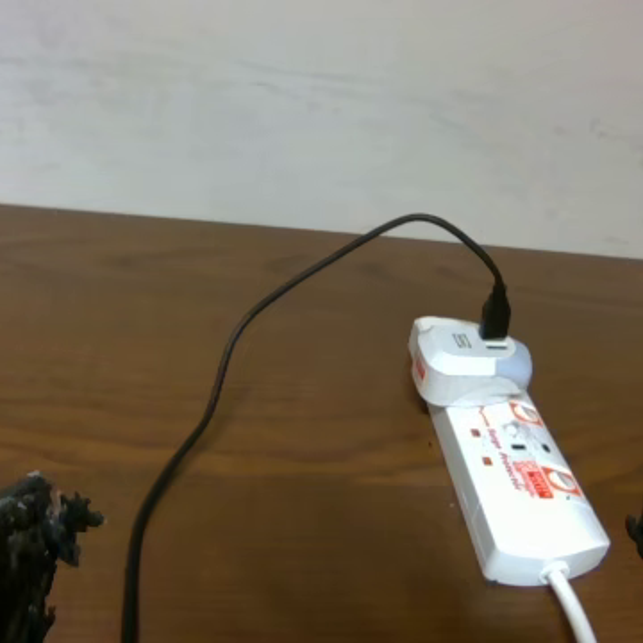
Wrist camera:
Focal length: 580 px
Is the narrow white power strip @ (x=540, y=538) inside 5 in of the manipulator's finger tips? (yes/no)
no

